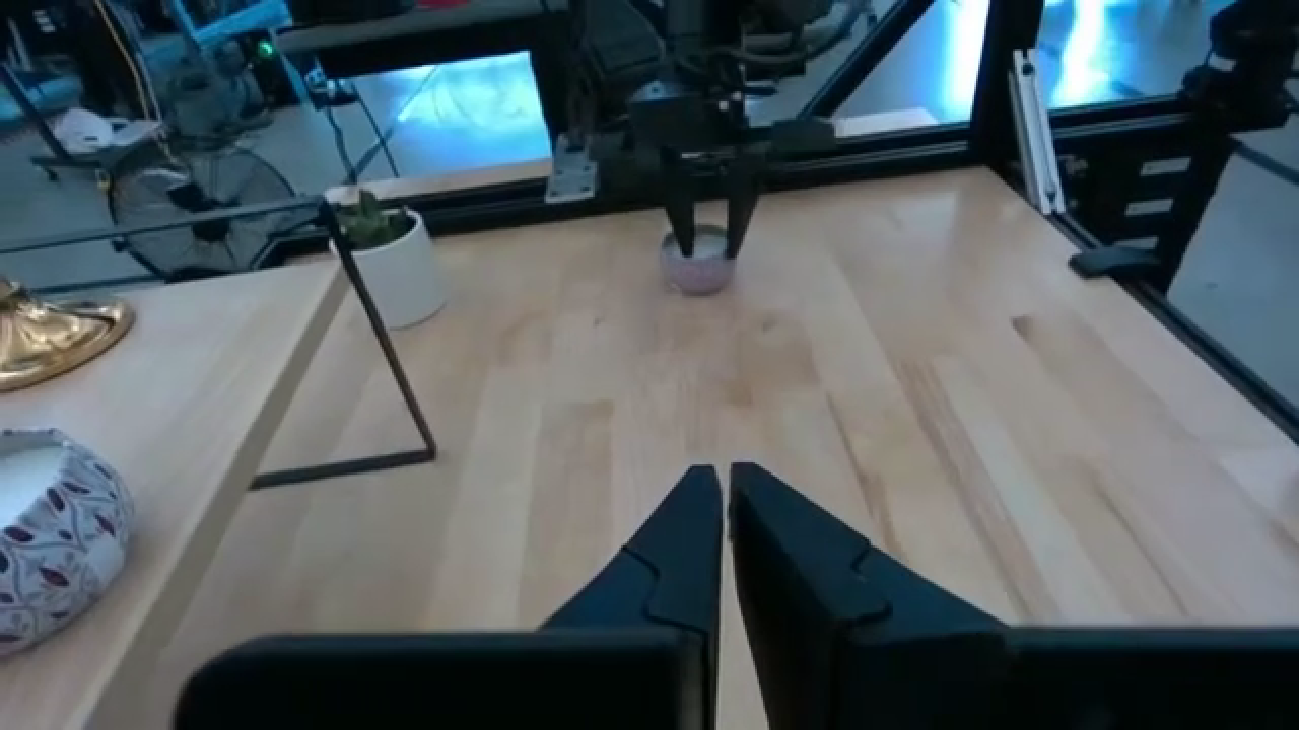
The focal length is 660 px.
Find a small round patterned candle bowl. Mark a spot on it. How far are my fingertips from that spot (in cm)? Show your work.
Where the fingertips would meet: at (716, 486), depth: about 11.0 cm
Small round patterned candle bowl: at (65, 497), depth: about 17.0 cm
Forward = object depth - fingertip depth = 17.0 - 11.0 = 6.0 cm
Right of the fingertips: about -16.4 cm
Down from the fingertips: about 1.4 cm
Total distance = sqrt(forward^2 + right^2 + down^2) = sqrt(6.0^2 + (-16.4)^2 + 1.4^2) = 17.5 cm
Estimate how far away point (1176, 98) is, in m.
0.67
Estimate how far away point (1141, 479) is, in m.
0.34
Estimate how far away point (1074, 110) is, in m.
0.69
